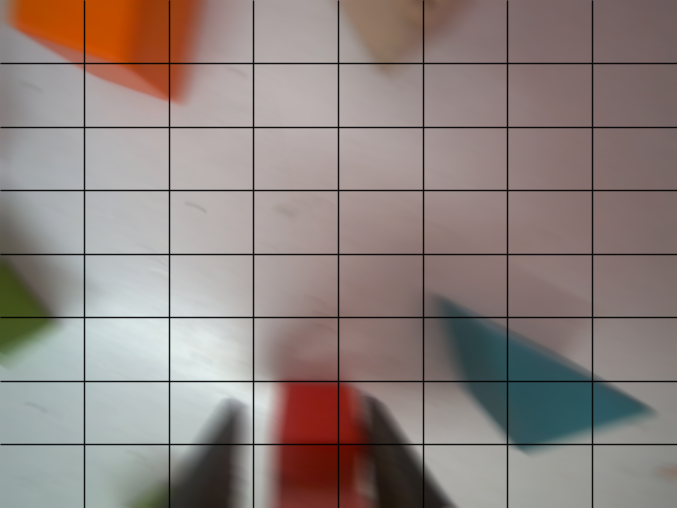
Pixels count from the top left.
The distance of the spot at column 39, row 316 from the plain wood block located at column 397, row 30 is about 14.8 centimetres.
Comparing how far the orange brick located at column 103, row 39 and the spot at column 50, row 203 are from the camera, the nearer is the orange brick located at column 103, row 39.
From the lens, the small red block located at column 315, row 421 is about 8.5 centimetres away.
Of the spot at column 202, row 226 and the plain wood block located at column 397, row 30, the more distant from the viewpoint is the spot at column 202, row 226.
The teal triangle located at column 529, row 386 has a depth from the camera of 9.0 centimetres.
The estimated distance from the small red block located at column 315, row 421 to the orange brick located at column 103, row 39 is 11.2 centimetres.
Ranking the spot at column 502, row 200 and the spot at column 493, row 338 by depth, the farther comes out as the spot at column 502, row 200.
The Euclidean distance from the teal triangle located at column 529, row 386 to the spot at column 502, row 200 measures 5.8 centimetres.
